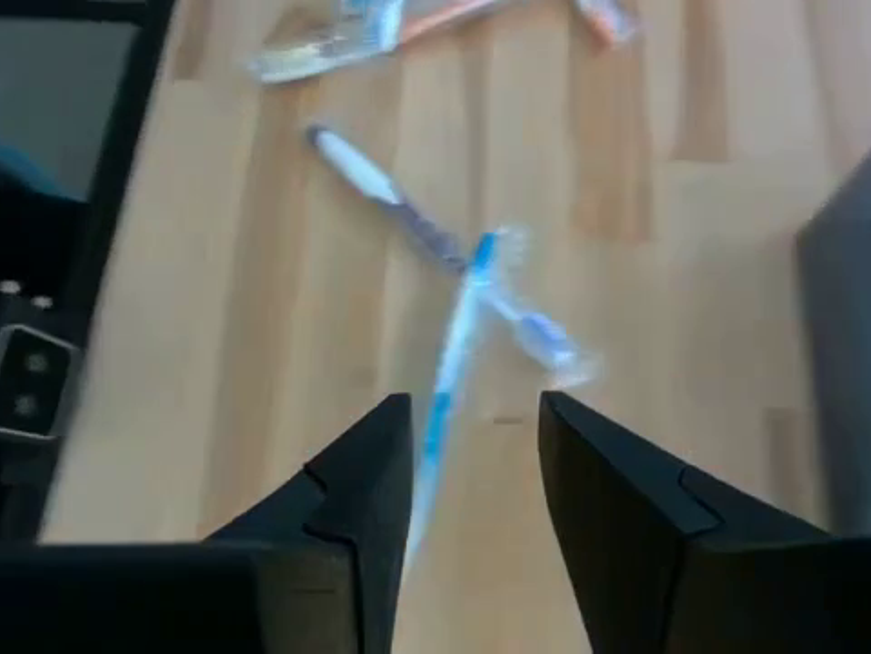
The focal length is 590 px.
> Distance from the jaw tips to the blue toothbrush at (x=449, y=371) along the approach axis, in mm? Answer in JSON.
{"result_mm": 149}
